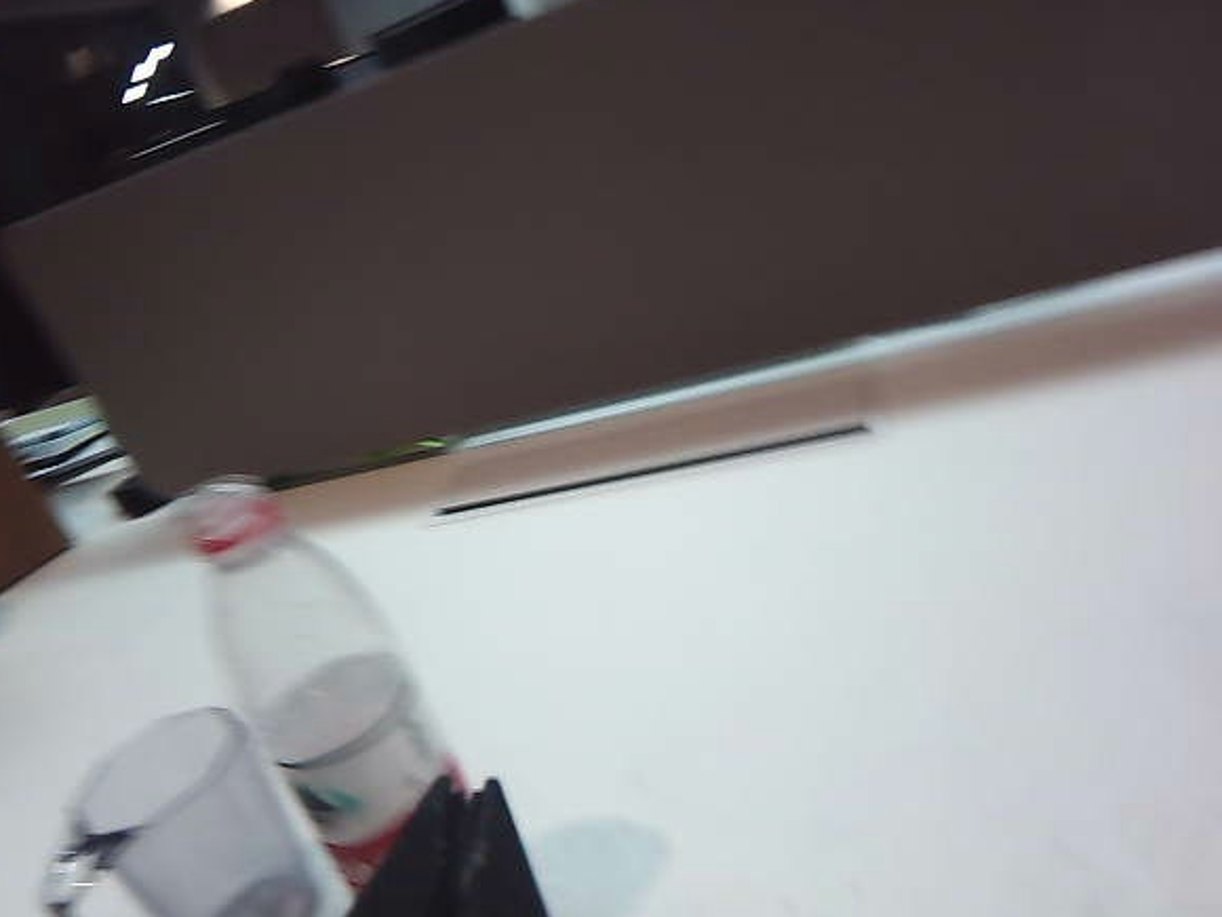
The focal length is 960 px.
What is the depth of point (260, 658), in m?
0.350
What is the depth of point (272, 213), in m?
0.872
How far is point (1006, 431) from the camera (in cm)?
64.5
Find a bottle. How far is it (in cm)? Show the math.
Pixel: (306, 660)
Edges: (243, 706), (390, 633)
Apparent size = √((390 − 243)² + (706 − 633)²) = 164 px
Real size ≈ 5.9 cm
Depth = focal length × real size / apparent size = 960 × 5.9 / 164 = 34.5 cm
